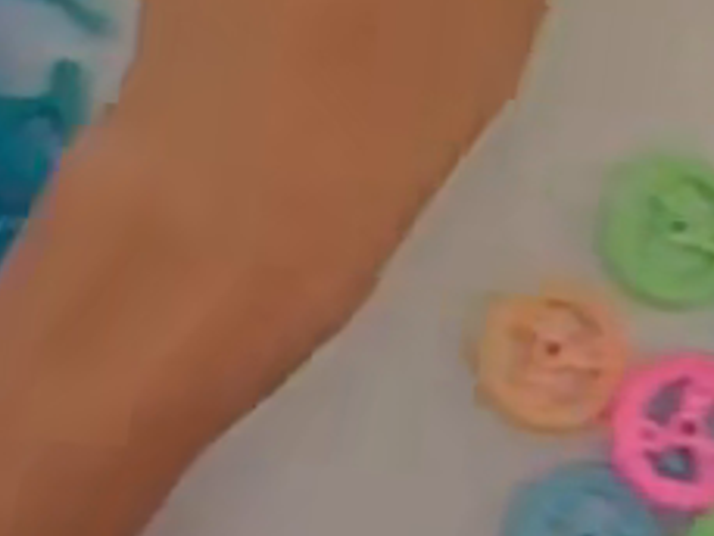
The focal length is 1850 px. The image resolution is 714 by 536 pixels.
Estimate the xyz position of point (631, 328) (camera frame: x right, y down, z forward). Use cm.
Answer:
(5.3, 1.2, 35.5)

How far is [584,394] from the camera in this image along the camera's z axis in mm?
355

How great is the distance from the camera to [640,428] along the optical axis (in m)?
0.347

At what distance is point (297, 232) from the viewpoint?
0.280m

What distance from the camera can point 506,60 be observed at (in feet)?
0.963

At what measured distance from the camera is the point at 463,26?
0.933 ft

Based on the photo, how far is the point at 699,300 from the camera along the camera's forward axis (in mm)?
355

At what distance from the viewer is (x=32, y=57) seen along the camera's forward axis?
363 millimetres

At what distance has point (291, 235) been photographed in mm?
280

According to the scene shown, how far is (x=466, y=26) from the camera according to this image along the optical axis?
28.5 cm
